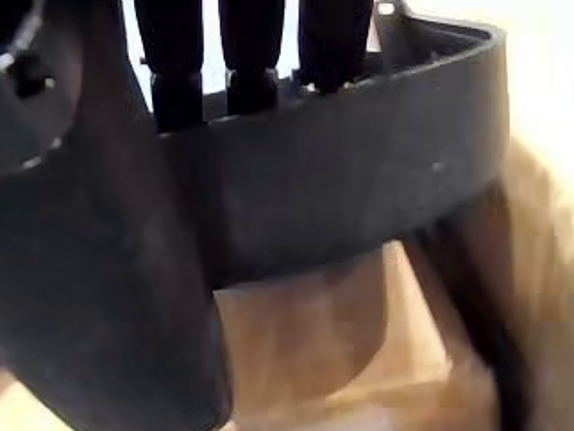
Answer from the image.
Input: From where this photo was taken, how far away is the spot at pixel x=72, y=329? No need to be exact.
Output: 7 centimeters
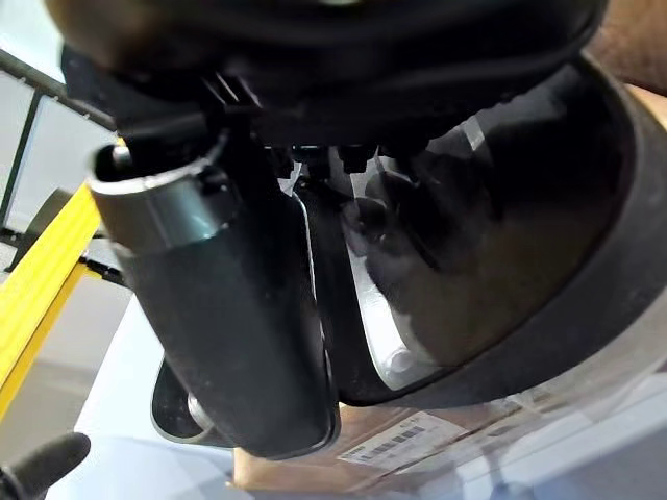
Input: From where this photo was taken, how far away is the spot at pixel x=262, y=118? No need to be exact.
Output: 6 centimeters
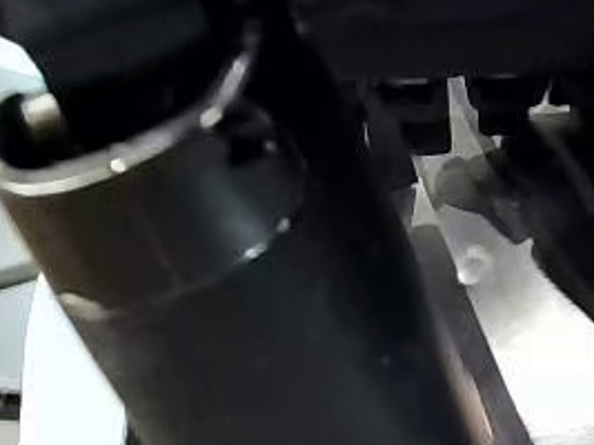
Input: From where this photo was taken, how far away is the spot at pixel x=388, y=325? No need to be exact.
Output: 6 centimeters
